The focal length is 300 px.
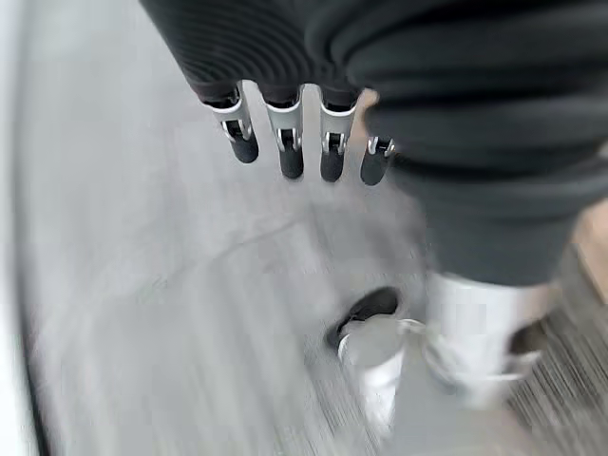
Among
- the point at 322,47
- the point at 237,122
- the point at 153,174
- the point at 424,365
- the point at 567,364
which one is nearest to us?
the point at 322,47

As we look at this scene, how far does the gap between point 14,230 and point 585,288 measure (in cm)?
126.4

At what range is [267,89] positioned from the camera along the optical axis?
10.2 cm

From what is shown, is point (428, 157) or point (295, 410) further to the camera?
point (295, 410)

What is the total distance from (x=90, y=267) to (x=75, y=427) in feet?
1.108

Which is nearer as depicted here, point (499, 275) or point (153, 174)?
point (499, 275)

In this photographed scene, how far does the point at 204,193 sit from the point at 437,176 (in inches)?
27.60

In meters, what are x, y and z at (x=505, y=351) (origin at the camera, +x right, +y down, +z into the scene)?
(0.054, 0.029, 0.083)

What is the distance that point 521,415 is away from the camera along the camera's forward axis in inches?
21.63

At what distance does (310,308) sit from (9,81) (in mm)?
1082

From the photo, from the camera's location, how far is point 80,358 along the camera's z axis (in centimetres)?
64.7

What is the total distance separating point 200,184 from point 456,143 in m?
0.720

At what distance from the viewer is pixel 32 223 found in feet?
2.391

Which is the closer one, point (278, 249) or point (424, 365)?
point (424, 365)

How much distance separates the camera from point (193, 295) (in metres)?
0.651

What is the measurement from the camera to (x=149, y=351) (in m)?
0.636

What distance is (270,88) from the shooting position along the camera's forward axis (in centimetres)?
9.6

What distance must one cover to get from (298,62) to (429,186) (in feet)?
0.142

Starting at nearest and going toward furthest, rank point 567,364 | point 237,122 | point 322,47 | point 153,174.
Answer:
1. point 322,47
2. point 237,122
3. point 567,364
4. point 153,174

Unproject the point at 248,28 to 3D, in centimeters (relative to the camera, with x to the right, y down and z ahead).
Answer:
(-1.4, -4.8, 6.5)

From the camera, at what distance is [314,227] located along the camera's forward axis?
2.166 feet

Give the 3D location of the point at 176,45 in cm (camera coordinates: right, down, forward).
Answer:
(-3.3, -4.9, 7.3)

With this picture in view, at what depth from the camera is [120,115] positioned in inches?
30.46
